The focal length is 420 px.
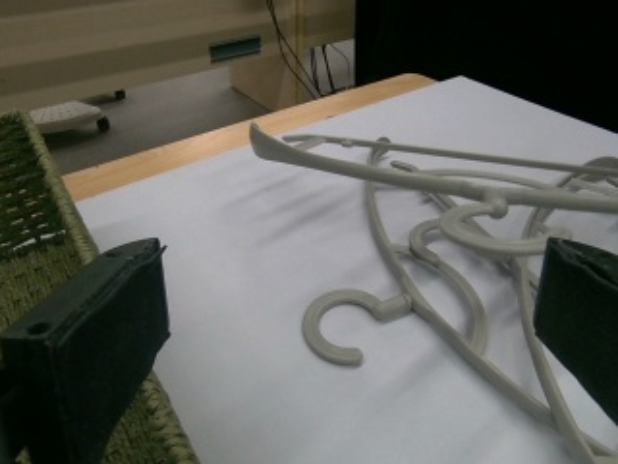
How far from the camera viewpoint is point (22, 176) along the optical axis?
1.063 ft

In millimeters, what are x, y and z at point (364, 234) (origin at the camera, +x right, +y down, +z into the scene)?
(50, 3, 384)

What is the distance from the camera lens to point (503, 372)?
27.8 centimetres

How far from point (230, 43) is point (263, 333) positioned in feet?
4.908

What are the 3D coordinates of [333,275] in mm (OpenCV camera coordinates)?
(20, 36, 344)

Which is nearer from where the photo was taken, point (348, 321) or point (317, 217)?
point (348, 321)

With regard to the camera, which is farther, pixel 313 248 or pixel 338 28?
pixel 338 28

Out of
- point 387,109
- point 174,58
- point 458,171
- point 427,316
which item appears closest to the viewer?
point 427,316

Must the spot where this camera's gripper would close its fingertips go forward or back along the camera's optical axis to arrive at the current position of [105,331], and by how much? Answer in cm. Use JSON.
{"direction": "back", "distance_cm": 4.5}

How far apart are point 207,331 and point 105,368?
0.238 meters

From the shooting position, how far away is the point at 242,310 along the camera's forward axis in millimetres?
314

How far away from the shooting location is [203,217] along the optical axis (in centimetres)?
39.9

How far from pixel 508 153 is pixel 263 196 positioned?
301mm

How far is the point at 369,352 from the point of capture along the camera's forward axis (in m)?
0.288

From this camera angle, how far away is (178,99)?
2077 millimetres

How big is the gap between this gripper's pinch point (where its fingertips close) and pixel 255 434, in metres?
0.176

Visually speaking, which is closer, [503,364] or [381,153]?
[503,364]

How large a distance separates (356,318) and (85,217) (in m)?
0.273

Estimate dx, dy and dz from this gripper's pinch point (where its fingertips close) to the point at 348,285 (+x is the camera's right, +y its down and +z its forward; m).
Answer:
(0.022, 0.035, 0.223)

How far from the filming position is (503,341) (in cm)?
29.7

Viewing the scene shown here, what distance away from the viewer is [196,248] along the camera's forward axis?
36.6 centimetres

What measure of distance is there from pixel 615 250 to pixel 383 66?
1291 mm

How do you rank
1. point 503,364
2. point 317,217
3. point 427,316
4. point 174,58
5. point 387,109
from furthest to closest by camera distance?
point 174,58 → point 387,109 → point 317,217 → point 427,316 → point 503,364

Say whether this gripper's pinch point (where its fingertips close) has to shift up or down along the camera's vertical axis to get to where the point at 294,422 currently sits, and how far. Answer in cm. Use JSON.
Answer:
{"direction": "down", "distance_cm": 10.7}

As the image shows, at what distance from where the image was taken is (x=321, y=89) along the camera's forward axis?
196.7 cm

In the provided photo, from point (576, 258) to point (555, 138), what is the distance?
1.751ft

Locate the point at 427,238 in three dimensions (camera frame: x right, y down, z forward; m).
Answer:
(0.108, 0.006, 0.380)
